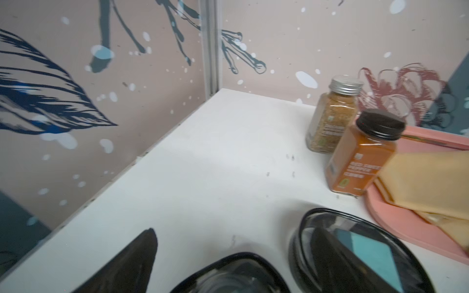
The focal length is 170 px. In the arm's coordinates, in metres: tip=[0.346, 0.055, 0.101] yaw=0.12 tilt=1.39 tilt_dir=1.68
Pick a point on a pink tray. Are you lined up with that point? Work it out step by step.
Pink tray: at (396, 219)
Going straight down, the gripper lands at: (230, 276)
Error right in the image ≈ 0.205 m
Error up in the image ≈ 0.063 m
Image right, in the arm's axes = (cos(yaw), sin(yaw)) = (cos(0.12), sin(0.12)) = (0.993, 0.120)
Image up, in the arm's axes = (-sin(yaw), cos(yaw)) = (-0.120, 0.993)
Move = error right * image right + error up * image up = 0.205 * (0.993, 0.120) + 0.063 * (-0.120, 0.993) = (0.196, 0.087) m
Target = tip + move = (0.346, 0.055) + (0.196, 0.087) = (0.542, 0.142) m
Distance to move = sqrt(0.196^2 + 0.087^2) = 0.214 m
Lined up (within 0.02 m)? 0.214 >= 0.02, so no
